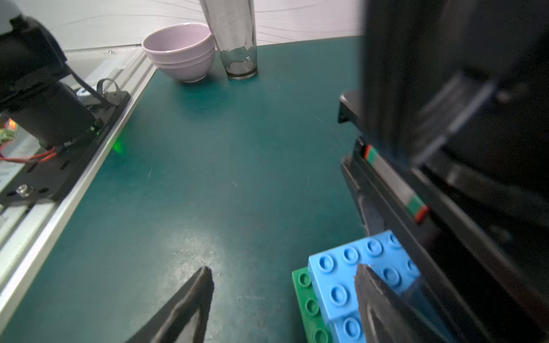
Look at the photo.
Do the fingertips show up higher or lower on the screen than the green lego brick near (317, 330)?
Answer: higher
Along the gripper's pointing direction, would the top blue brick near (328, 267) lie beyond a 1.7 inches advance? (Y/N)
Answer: N
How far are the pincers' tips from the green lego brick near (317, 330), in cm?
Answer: around 5.5 centimeters
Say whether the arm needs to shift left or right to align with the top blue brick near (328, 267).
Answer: right
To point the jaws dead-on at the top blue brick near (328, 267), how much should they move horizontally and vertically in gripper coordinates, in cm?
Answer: 3.0 centimeters to the right and 2.2 centimeters down
